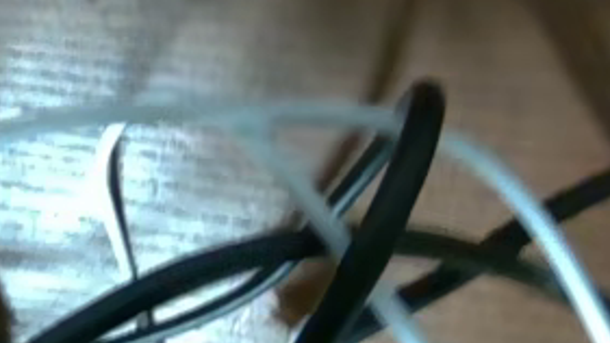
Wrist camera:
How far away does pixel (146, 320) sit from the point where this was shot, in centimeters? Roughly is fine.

16 cm

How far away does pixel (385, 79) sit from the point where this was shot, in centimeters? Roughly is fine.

15 cm

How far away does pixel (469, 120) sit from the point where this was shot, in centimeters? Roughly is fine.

15 cm

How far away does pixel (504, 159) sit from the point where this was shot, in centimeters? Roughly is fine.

15 cm

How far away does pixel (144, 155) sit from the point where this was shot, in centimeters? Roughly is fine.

15 cm

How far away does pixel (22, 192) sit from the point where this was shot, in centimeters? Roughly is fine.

15 cm

